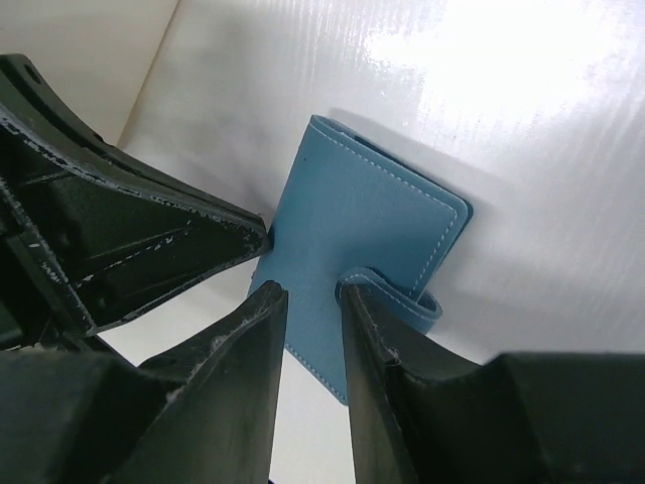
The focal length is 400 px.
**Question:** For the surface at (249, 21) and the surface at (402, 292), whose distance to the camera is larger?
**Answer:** The surface at (249, 21).

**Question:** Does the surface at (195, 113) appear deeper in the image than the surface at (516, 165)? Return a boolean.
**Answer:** True

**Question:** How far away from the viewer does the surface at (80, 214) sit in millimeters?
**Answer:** 145 millimetres.

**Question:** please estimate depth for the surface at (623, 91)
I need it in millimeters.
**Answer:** 119 millimetres.

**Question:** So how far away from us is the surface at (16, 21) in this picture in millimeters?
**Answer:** 161 millimetres.

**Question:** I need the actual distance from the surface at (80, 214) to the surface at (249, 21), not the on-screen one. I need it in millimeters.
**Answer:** 117 millimetres.

